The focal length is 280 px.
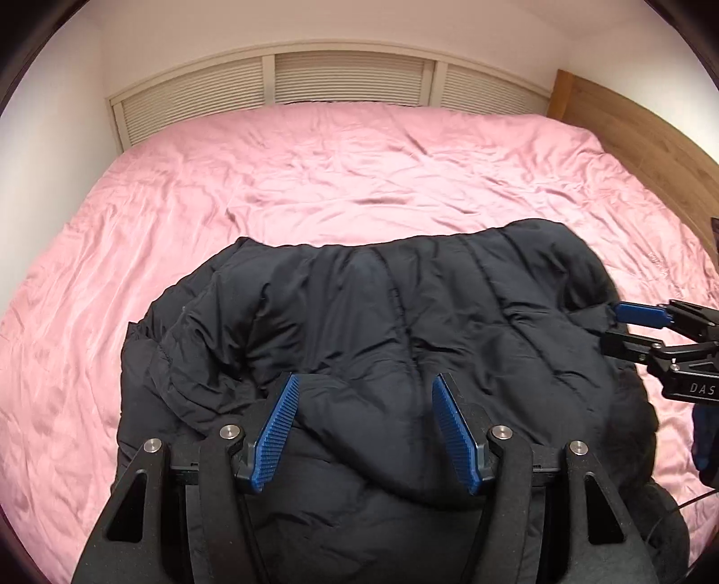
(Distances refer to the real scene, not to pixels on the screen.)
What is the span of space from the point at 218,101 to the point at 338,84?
0.524 m

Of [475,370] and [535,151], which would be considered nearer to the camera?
[475,370]

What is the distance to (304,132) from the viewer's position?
2.012 ft

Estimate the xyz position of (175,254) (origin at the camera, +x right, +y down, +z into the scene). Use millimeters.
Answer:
(-254, -68, 302)

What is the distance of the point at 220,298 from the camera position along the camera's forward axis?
15.6 cm

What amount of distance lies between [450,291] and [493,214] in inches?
13.26

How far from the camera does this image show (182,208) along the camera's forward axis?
36.4cm

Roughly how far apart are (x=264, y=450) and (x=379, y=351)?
101 millimetres

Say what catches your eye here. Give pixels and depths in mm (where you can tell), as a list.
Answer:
- pink sheet (360,171): 469 mm
- black puffer jacket (405,324): 173 mm
- wooden headboard (638,135)
- louvred white panel (351,83): 914 mm

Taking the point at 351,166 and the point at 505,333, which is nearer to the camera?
the point at 505,333

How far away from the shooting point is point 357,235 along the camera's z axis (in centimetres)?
34.8

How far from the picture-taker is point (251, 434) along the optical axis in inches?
2.67

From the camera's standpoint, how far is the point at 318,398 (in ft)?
0.446

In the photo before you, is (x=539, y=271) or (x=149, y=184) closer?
(x=539, y=271)

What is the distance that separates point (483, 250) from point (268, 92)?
1.168 m

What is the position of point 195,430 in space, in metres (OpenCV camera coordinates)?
(-0.100, 0.074, 0.128)

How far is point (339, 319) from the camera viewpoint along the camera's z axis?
0.562 ft

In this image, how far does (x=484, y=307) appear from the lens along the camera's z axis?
17.8 centimetres
